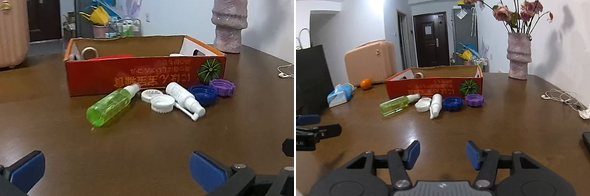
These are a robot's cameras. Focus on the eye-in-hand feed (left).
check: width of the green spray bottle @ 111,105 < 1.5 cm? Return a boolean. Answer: False
